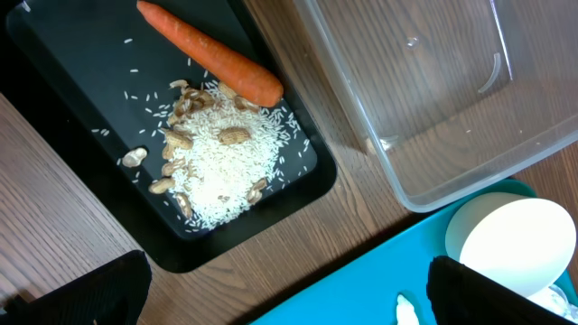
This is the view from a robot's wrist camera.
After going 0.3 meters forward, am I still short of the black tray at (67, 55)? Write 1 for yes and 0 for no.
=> 0
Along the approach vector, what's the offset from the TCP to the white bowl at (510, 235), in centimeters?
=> 15.5 centimeters along the approach axis.
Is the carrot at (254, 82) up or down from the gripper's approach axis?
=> In gripper coordinates, the vertical direction toward the carrot at (254, 82) is up.
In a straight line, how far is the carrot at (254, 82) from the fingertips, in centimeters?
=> Looks like 17.6 centimeters.
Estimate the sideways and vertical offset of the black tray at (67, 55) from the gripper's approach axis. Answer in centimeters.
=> The gripper should go 18.8 centimeters left and 4.6 centimeters up.
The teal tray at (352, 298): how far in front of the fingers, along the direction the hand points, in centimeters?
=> It's 16.9 centimeters.
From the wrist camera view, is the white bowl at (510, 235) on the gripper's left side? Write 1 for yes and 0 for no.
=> 0
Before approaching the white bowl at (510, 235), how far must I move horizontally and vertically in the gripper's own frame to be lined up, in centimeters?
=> The in-plane displacement from the gripper axis to the white bowl at (510, 235) amounts to 21.6 centimeters right and 11.7 centimeters down.
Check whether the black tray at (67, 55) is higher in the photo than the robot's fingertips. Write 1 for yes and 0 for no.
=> 1.
